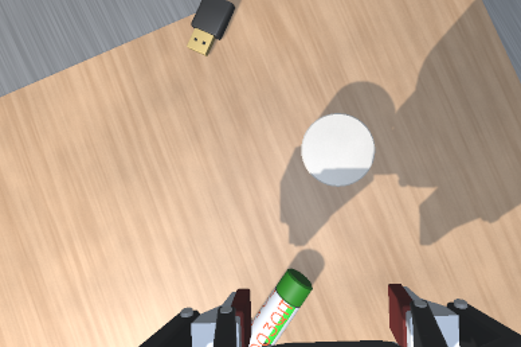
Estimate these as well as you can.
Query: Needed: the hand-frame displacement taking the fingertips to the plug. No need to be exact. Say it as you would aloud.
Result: Left six centimetres, up fourteen centimetres, forward four centimetres
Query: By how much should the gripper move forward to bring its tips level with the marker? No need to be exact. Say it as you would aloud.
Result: Two centimetres
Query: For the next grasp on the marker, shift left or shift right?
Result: Left
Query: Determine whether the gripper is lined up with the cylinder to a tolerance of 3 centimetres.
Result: No
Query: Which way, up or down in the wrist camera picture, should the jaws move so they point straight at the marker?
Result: Down
